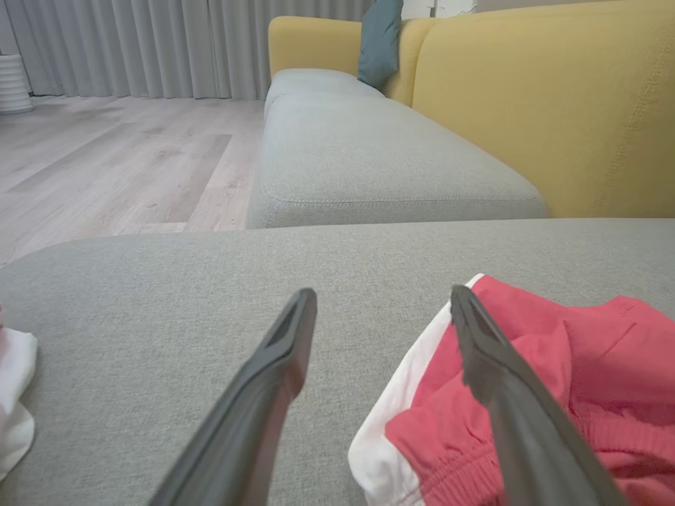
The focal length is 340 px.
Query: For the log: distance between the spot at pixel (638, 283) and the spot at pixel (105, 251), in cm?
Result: 51.3
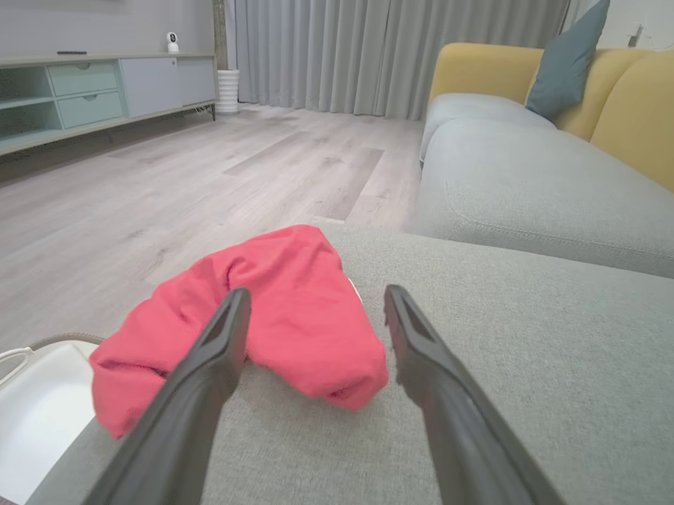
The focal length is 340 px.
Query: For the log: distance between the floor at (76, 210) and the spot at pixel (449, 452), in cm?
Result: 163.1
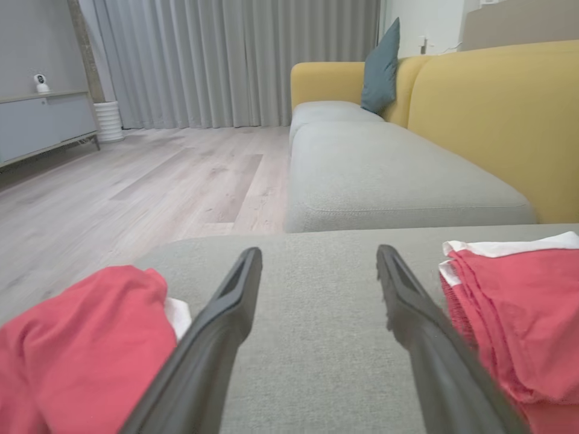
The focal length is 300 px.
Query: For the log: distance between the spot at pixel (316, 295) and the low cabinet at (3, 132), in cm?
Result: 242.6
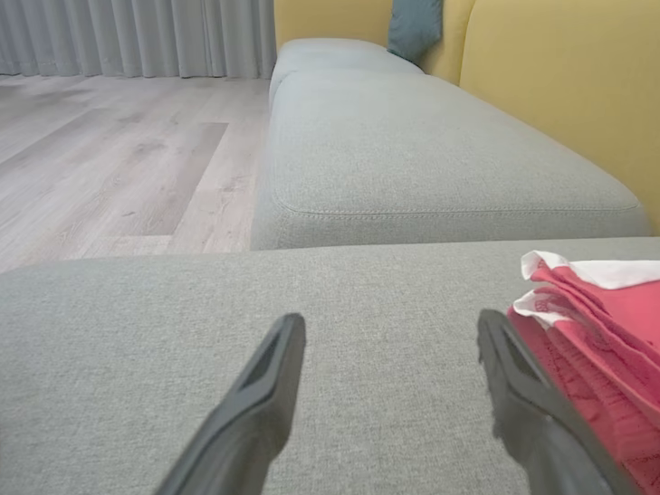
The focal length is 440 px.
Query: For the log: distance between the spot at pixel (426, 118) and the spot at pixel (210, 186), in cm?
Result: 90.9
